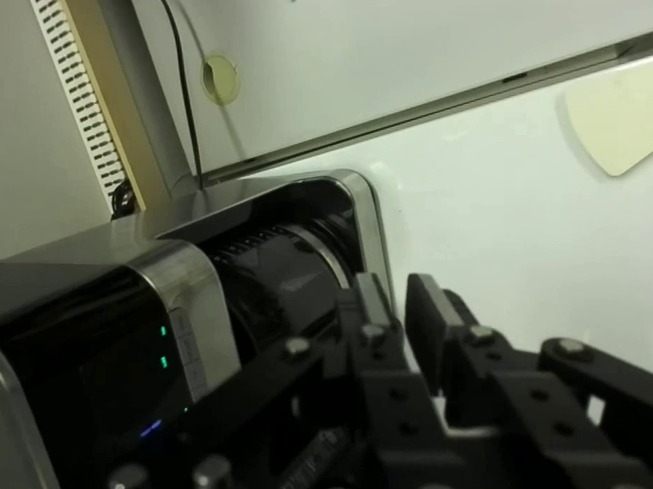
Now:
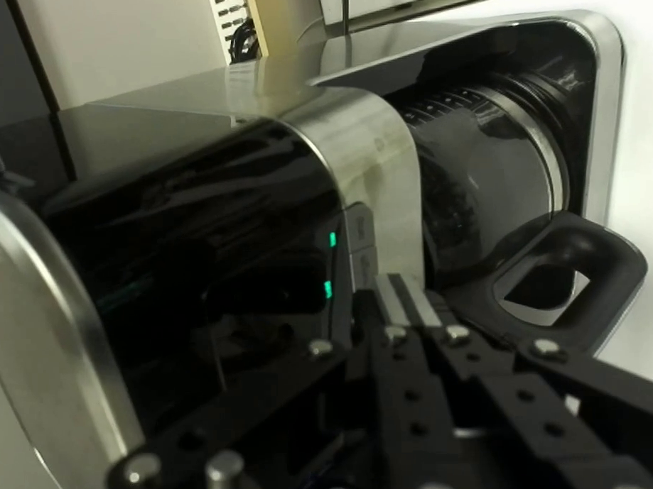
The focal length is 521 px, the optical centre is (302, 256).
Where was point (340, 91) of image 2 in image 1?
[169, 243]
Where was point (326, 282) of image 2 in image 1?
[162, 357]
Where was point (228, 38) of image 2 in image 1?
[110, 194]
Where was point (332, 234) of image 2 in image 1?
[162, 327]
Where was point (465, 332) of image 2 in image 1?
on the gripper
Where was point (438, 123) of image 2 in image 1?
[254, 252]
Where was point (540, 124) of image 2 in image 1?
[329, 246]
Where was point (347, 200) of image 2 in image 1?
[171, 307]
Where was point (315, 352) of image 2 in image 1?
on the gripper
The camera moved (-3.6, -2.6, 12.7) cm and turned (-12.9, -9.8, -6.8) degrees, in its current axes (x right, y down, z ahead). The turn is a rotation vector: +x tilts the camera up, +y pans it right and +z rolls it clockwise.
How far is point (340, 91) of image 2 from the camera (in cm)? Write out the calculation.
Same point in image 1: (169, 243)
Lens distortion: small
Without the rotation = (169, 243) rotated by (12.9, 9.8, 6.8) degrees = (268, 114)
Shift in x = 268 - 340 = -72 px
Pixels from centre = 268 - 302 = -34 px
Depth = (focal length · move right - pixels from centre · move ahead) / shift = (521 · (-3.6) - (-34) · 12.7) / (-72) = (-1875.6 - (-431.8)) / (-72) = -1443.8 / (-72) = 20.1 cm
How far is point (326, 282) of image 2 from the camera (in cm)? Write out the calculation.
Same point in image 1: (162, 357)
Lens distortion: small
Without the rotation = (162, 357) rotated by (12.9, 9.8, 6.8) degrees = (252, 226)
Shift in x = 252 - 326 = -74 px
Pixels from centre = 252 - 302 = -50 px
Depth = (focal length · move right - pixels from centre · move ahead) / shift = (521 · (-3.6) - (-50) · 12.7) / (-74) = (-1875.6 - (-635)) / (-74) = -1240.6 / (-74) = 16.8 cm
